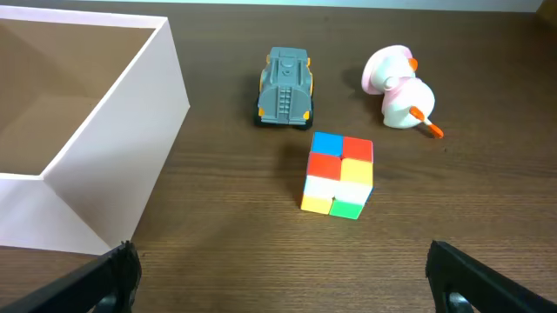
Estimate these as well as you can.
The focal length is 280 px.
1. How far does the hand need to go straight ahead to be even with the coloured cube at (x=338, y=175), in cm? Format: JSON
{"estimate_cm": 11.3}
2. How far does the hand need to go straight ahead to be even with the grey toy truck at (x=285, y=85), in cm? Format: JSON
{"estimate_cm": 19.2}
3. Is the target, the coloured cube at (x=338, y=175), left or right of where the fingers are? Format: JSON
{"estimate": "right"}
